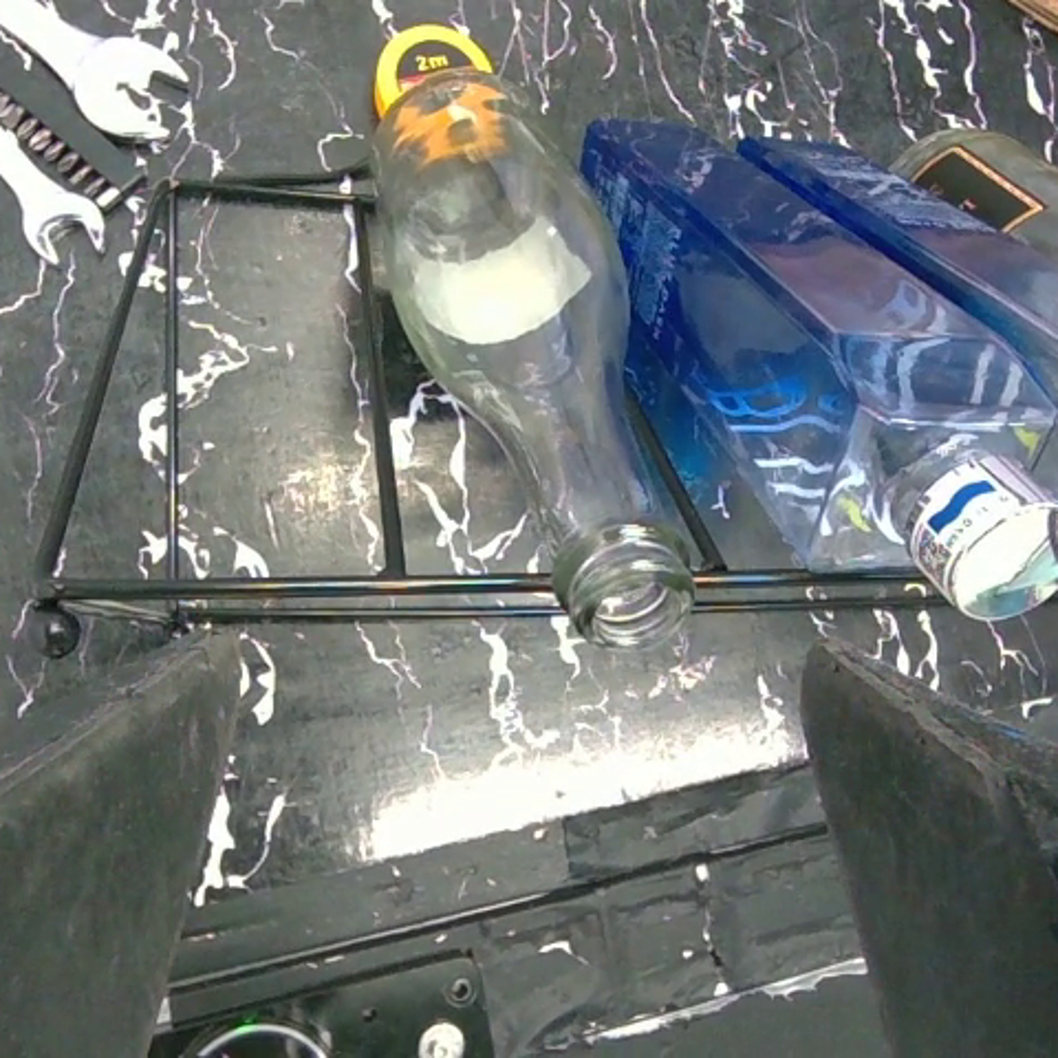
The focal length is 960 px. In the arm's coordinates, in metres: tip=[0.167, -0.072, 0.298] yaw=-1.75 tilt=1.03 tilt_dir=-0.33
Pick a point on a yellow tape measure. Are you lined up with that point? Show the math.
Yellow tape measure: pixel (433, 49)
Where the gripper would land if lowered straight down: (366, 658)
Error right in the picture ≈ 0.021 m
Error up in the picture ≈ 0.284 m
Picture right, in the arm's axes = (cos(yaw), sin(yaw)) = (cos(-1.75), sin(-1.75)) = (-0.178, -0.984)
Picture up, in the arm's axes = (-sin(yaw), cos(yaw)) = (0.984, -0.178)
Move = error right × picture right + error up × picture up = 0.021 × (-0.178, -0.984) + 0.284 × (0.984, -0.178) = (0.276, -0.071) m
Goal = tip + move = (0.167, -0.072) + (0.276, -0.071) = (0.443, -0.143) m
Length of the move = √(0.276² + (-0.071)²) = 0.285 m
Lined up (within 0.02 m)? 0.285 ≥ 0.02, so no
